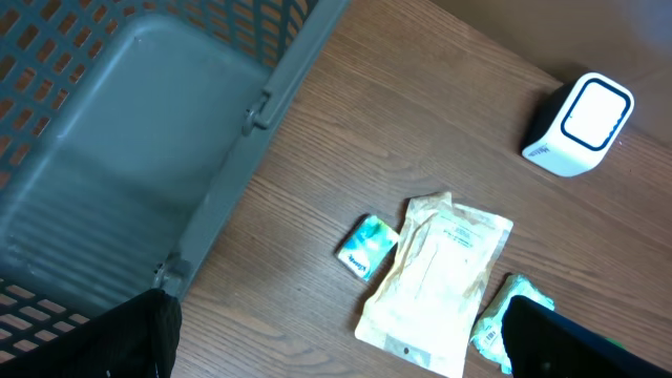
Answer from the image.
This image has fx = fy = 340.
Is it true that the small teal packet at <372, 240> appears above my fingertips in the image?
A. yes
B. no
A.

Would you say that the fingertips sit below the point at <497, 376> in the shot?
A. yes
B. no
B.

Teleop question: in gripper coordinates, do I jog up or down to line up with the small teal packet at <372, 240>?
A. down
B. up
A.

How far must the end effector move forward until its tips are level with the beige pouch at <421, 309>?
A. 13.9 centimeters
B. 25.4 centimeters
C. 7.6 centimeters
B.

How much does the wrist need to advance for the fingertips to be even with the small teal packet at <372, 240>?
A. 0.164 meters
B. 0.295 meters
B.

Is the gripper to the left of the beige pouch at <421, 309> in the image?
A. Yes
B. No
A.

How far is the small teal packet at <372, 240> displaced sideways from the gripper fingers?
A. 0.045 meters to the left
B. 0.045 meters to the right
B.

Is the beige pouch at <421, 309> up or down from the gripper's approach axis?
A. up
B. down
B.

